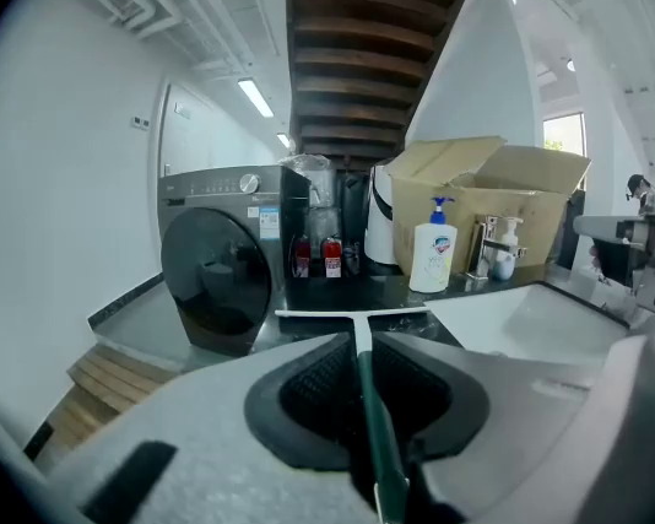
depth of the spot at (352,210) The spot at (352,210) sits about 2061 millimeters away.
How far off is the ceiling tube light located at (254,97) from whoever took this picture? It may not be in the frame, in which case answer can't see it. Around 1987 millimeters.
